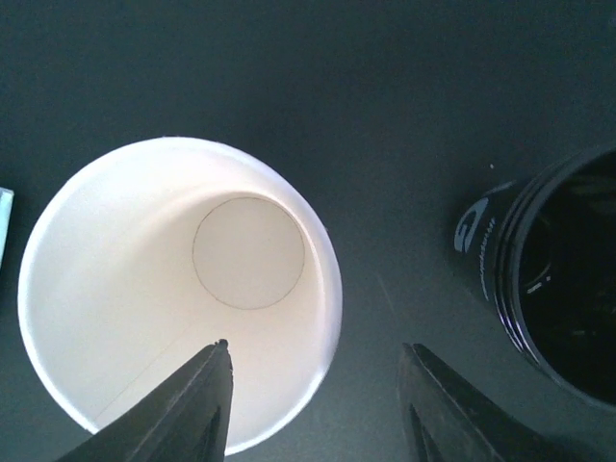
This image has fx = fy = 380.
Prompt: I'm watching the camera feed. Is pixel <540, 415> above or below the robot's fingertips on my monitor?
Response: below

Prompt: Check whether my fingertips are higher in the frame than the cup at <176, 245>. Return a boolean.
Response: false

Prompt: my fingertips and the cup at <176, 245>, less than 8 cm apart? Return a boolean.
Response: false

